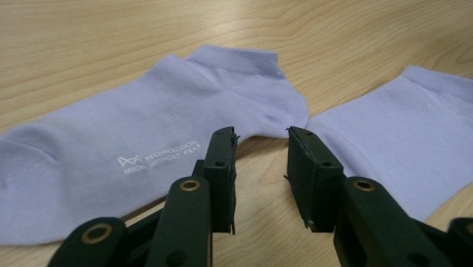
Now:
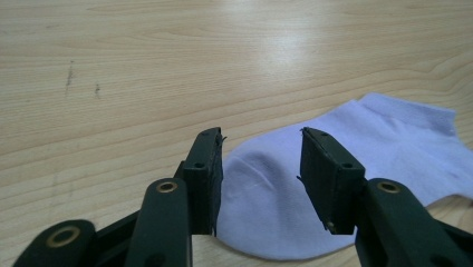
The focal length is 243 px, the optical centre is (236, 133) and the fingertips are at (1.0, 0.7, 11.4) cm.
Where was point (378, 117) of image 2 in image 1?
[203, 69]
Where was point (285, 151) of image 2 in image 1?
[85, 122]
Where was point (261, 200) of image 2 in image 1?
[44, 180]
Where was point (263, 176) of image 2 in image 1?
[44, 153]
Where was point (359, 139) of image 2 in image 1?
[178, 95]
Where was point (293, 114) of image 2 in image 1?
[112, 79]
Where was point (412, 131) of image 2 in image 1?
[238, 79]
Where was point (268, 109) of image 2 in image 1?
[81, 79]
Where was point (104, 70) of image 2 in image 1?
out of view
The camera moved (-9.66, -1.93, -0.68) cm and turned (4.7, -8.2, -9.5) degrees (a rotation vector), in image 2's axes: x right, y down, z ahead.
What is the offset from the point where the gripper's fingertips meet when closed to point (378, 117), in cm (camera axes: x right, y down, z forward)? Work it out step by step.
In image 1: (203, 69)
Lens distortion: small
With the camera's turn undone = (203, 69) rotated by (-4.7, 8.2, 9.5) degrees = (247, 89)
Shift in x = 247 - 378 = -131 px
Pixels from centre = 247 - 236 = 11 px
Depth = (focal length * move right - pixels from centre * move ahead) / shift = (243 * (-9.66) - 11 * (-0.68)) / (-131) = (-2347.38 - (-7.48)) / (-131) = -2339.9 / (-131) = 17.9 cm
Right of the camera = (x - centre x) * depth / focal length = (378 - 236) * 17.9 / 243 = 10.5 cm
Down from the camera = (y - centre y) * depth / focal length = (117 - 133) * 17.9 / 243 = -1.2 cm
From the fingertips = (right, down, depth) - fingertips = (10.5, -1.2, 17.9) - (1.0, 0.7, 11.4) = (9.5, -1.9, 6.5) cm
Between the fingers? no
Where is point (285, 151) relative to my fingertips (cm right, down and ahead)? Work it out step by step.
In image 1: (85, 122)
Lens distortion: small
With the camera's turn undone = (85, 122) rotated by (-4.7, 8.2, 9.5) degrees = (132, 122)
Shift in x = 132 - 285 = -153 px
Pixels from centre = 132 - 236 = -104 px
Depth = (focal length * move right - pixels from centre * move ahead) / shift = (243 * (-9.66) - (-104) * (-0.68)) / (-153) = (-2347.38 - 70.72) / (-153) = -2418.1 / (-153) = 15.8 cm
Right of the camera = (x - centre x) * depth / focal length = (285 - 236) * 15.8 / 243 = 3.2 cm
Down from the camera = (y - centre y) * depth / focal length = (151 - 133) * 15.8 / 243 = 1.2 cm
From the fingertips = (right, down, depth) - fingertips = (3.2, 1.2, 15.8) - (1.0, 0.7, 11.4) = (2.2, 0.5, 4.4) cm
Between the fingers? no
